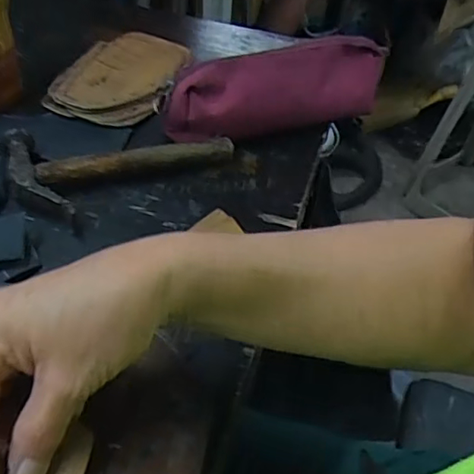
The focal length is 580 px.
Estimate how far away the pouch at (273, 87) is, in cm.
54.3
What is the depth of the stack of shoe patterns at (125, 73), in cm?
60.1
